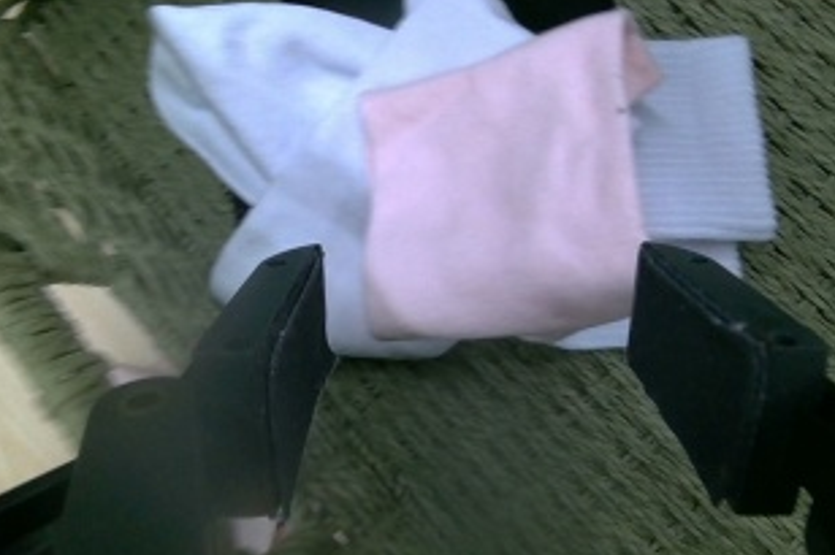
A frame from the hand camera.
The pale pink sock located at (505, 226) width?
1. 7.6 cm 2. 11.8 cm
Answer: 1
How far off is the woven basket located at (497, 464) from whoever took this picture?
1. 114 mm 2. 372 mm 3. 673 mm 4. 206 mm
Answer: 4
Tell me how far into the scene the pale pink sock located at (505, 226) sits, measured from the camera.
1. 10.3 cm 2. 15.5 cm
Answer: 2
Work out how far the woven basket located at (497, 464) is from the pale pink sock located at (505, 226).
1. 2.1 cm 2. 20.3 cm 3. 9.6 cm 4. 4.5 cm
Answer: 3
